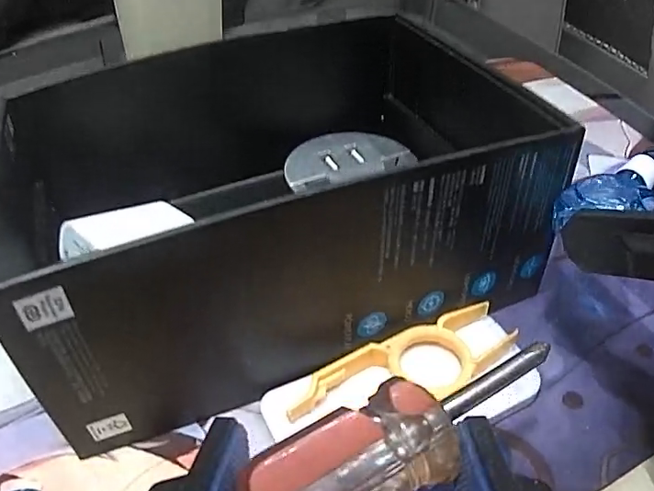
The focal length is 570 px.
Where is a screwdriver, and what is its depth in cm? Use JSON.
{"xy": [332, 485], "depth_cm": 10.0}
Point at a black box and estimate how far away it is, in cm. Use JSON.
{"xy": [179, 326], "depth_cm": 14.0}
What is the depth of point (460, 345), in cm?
17.9
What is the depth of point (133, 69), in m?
0.198
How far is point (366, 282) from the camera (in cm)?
16.1
